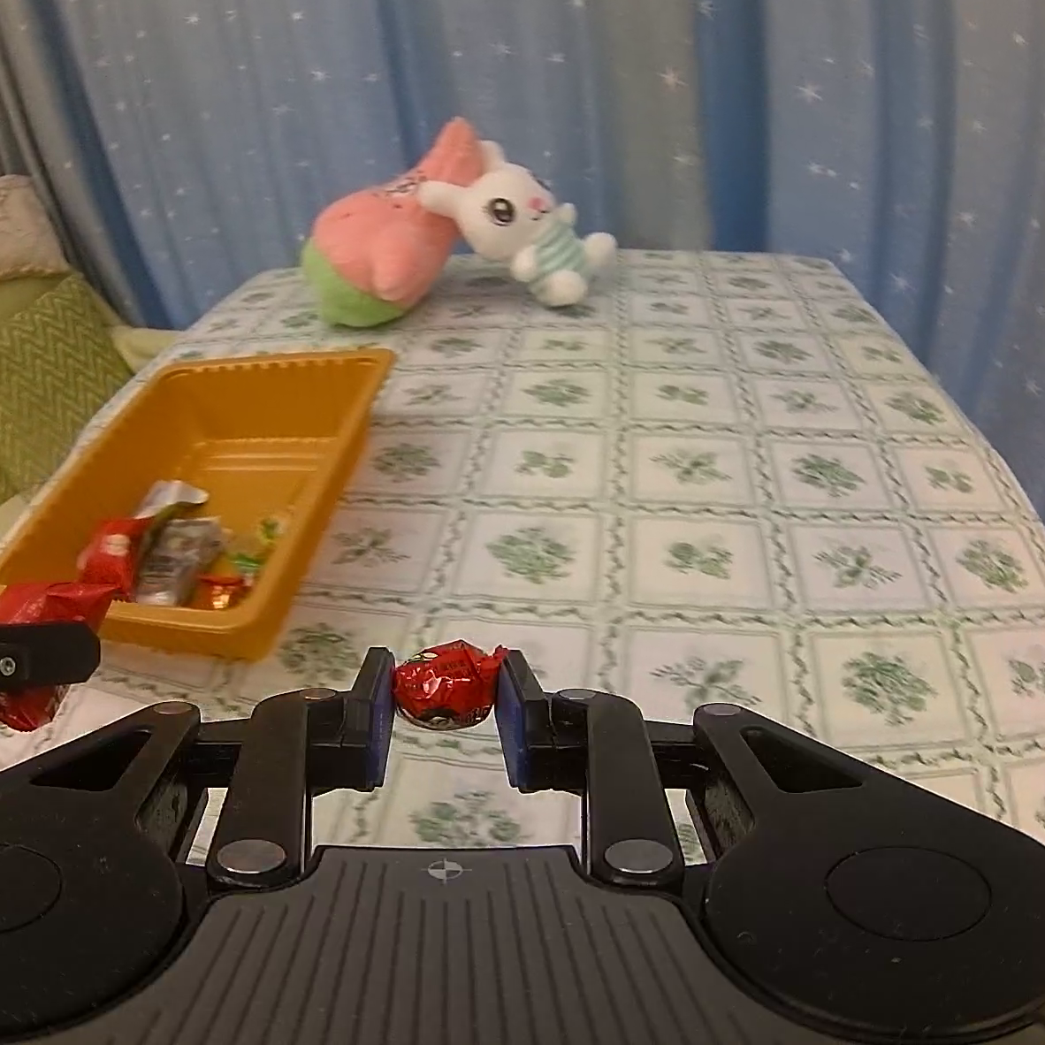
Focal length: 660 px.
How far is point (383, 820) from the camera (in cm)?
27.2
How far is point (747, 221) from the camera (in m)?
0.77
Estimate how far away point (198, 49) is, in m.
0.92
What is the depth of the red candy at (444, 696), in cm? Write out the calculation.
Physical size ≈ 1.9 cm
Edge pixels: (440, 729), (452, 642)
Size in the image = √((452 − 440)² + (729 − 642)²) = 88 px
Distance = focal length × physical size / size in the image = 660 × 1.9 / 88 = 14.2 cm
